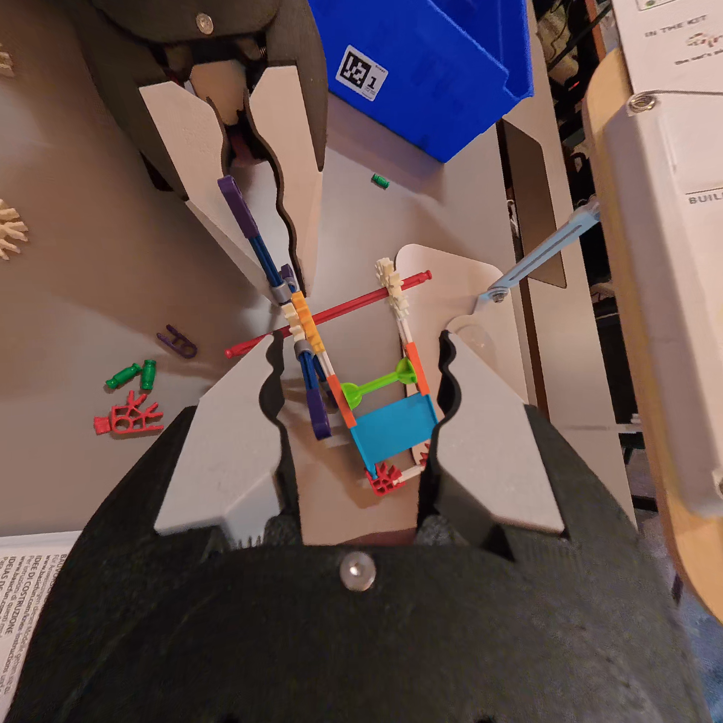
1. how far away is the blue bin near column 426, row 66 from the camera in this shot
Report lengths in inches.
About 10.3 in.
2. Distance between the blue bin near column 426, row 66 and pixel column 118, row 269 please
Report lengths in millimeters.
Around 296 mm, point to point.
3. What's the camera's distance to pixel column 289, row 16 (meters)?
0.127 m, roughly.
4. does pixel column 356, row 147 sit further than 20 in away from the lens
No
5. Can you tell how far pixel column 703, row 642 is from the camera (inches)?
About 81.7 in.
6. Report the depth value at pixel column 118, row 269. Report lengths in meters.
That's 0.185 m.
